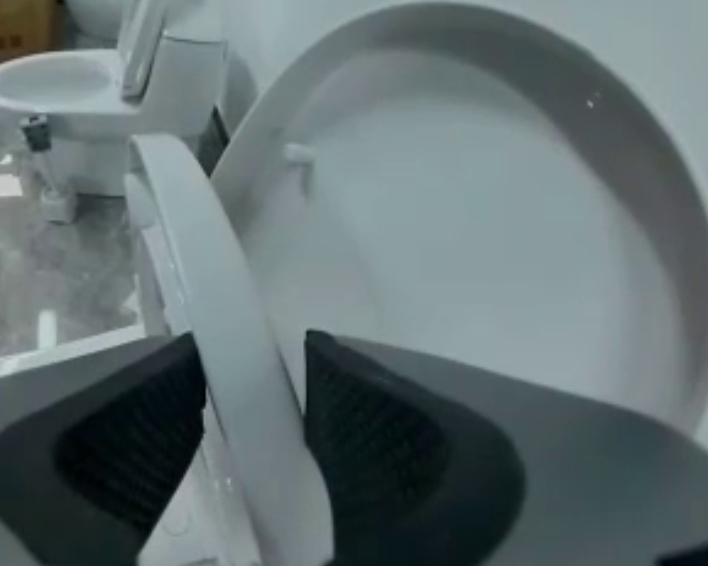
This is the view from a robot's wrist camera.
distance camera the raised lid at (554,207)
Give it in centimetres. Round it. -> 16
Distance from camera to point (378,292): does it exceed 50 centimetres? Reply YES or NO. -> NO
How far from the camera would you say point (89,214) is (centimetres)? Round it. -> 97
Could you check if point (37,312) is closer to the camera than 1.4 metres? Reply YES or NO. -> YES
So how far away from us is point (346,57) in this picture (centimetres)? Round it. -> 20
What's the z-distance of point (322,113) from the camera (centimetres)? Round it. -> 24
